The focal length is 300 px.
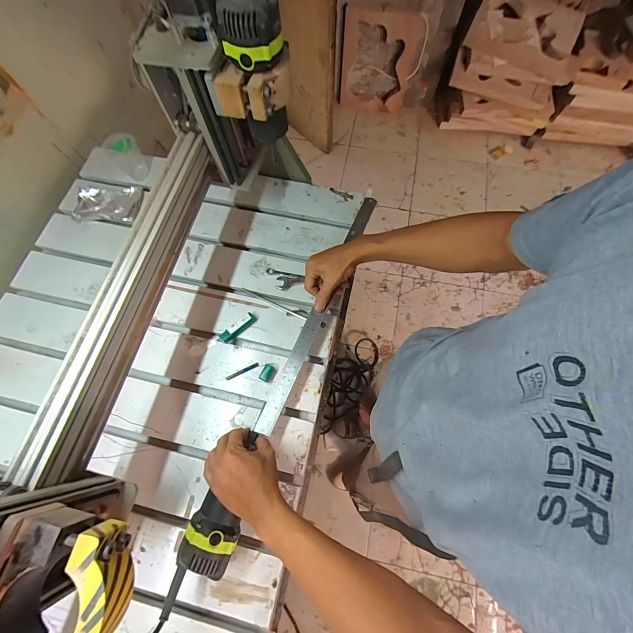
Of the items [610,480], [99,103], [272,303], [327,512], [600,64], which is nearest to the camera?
[610,480]

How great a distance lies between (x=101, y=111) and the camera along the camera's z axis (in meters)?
0.980

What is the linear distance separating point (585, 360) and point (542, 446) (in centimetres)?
7.4

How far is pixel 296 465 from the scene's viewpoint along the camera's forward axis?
0.522 metres

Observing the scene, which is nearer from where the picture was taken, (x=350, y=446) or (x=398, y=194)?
(x=350, y=446)

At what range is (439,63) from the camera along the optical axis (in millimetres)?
1643

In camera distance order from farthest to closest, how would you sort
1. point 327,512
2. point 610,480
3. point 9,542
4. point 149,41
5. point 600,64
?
1. point 600,64
2. point 327,512
3. point 149,41
4. point 9,542
5. point 610,480

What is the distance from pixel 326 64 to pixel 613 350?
1.610 metres

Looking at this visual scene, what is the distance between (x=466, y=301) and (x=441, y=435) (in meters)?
1.250

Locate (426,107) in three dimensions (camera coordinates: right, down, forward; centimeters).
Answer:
(67.7, -128.4, 186.2)

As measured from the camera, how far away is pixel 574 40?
1.459m

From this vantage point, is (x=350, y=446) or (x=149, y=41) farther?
(x=350, y=446)

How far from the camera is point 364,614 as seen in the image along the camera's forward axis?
28.7cm

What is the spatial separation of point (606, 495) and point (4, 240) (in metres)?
1.222

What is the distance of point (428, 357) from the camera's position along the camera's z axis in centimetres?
43.4

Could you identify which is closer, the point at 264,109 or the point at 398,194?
the point at 264,109

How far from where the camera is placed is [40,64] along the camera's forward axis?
2.612 ft

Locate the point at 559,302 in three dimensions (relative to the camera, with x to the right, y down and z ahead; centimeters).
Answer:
(17.5, -1.0, 21.8)

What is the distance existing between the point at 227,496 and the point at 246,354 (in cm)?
24.3

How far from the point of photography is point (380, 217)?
1.598 meters

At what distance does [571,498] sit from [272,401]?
41.4 cm

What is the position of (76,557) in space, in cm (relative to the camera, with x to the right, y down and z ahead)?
(-19.7, 19.8, 24.9)

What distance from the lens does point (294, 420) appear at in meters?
0.544
